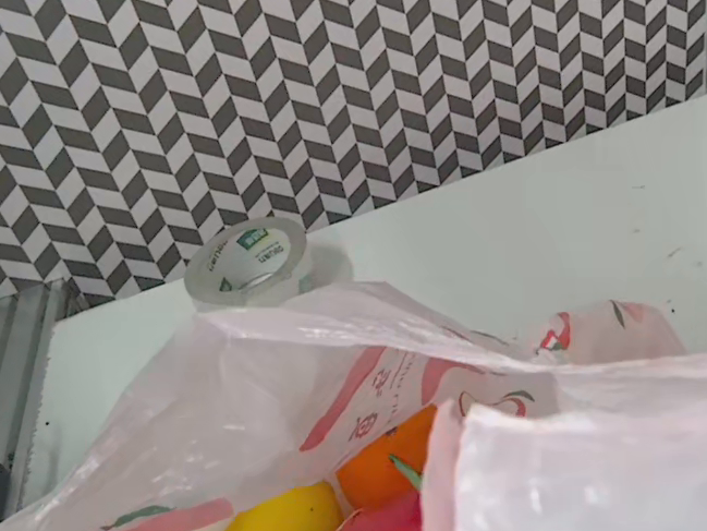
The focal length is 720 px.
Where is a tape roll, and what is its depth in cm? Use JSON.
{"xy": [248, 268], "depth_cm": 62.3}
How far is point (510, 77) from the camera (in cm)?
75.0
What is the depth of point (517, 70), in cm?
74.9
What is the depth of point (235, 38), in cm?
64.7
